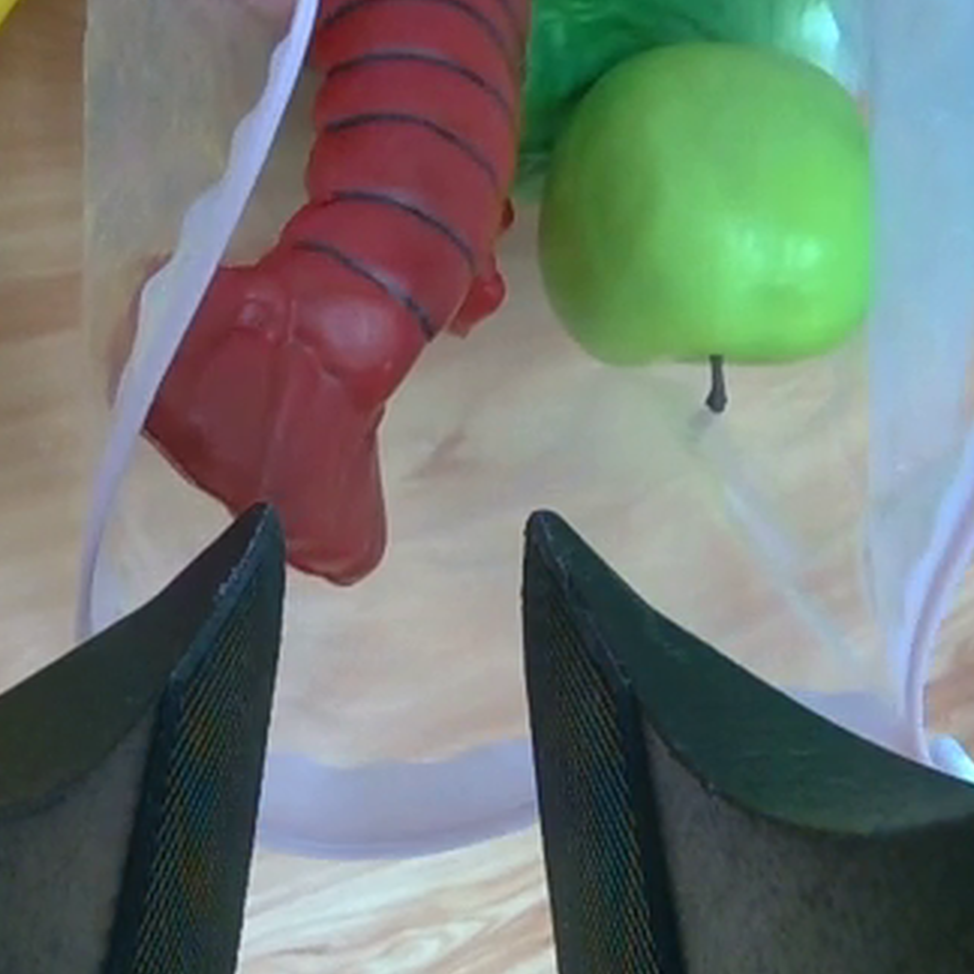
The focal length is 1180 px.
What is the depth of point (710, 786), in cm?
6.6
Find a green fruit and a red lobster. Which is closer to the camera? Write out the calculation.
Green fruit: at (710, 181), depth ≈ 23.7 cm
Red lobster: at (305, 341), depth ≈ 16.9 cm
Comparison: 16.9 < 23.7
Closer: red lobster
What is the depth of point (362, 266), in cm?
17.3
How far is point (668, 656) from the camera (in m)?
0.09
